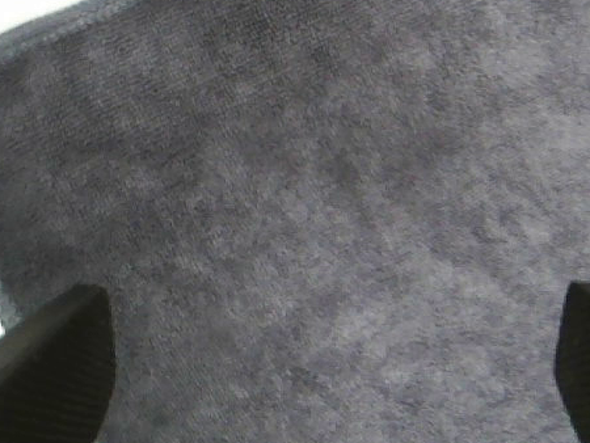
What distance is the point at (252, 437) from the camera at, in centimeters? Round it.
21 cm.

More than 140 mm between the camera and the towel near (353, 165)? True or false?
True.

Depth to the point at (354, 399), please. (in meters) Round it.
0.21 m.

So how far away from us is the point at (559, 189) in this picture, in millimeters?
212 mm.

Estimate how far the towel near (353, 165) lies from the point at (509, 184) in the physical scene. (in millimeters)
54 mm.

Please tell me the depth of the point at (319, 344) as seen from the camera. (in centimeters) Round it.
21 cm.

